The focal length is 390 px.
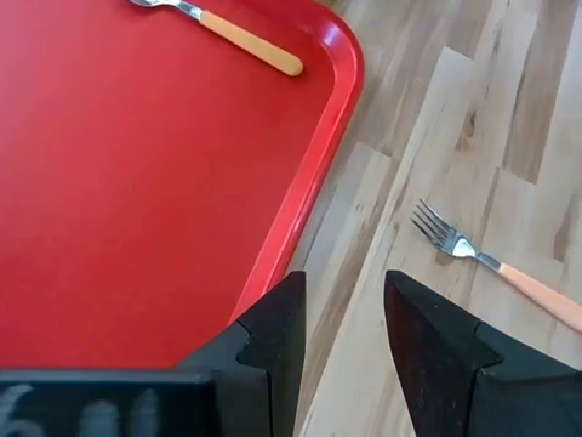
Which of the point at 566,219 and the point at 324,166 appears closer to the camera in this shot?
the point at 324,166

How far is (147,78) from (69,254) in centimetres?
15.3

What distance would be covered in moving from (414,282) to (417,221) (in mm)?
253

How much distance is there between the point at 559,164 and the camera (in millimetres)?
377

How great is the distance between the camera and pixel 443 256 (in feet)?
1.090

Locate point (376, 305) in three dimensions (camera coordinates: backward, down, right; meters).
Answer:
(-0.313, 0.070, 0.069)

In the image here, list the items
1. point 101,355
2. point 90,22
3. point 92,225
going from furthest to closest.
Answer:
point 90,22
point 92,225
point 101,355

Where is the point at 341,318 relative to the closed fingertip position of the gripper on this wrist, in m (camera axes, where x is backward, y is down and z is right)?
(-0.198, 0.059, 0.023)

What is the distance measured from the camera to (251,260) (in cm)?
30.6

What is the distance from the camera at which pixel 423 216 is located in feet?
1.112

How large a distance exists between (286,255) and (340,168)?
3.81 inches

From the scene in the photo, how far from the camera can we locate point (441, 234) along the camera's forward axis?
1.101ft

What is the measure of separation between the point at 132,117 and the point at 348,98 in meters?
0.178

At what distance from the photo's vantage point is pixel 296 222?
0.301 meters

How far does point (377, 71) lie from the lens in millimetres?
372

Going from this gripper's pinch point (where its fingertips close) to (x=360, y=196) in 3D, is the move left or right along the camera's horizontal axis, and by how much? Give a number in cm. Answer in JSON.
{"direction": "right", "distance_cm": 4.4}

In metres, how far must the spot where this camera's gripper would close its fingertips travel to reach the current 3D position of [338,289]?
0.208

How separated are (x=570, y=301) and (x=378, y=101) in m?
0.252

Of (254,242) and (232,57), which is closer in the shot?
(254,242)

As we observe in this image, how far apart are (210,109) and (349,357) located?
0.754 feet

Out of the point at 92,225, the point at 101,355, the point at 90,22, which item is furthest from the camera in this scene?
the point at 90,22

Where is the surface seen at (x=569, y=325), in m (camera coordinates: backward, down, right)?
(-0.333, 0.096, 0.249)

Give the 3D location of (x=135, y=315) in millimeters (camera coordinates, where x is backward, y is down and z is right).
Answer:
(-284, 68, -110)

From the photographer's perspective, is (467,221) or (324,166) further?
(467,221)

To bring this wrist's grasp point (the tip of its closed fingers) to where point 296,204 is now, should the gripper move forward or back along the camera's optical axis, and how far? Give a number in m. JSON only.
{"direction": "forward", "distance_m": 0.202}

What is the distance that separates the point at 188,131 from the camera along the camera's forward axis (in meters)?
0.325

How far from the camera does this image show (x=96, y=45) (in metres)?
0.332
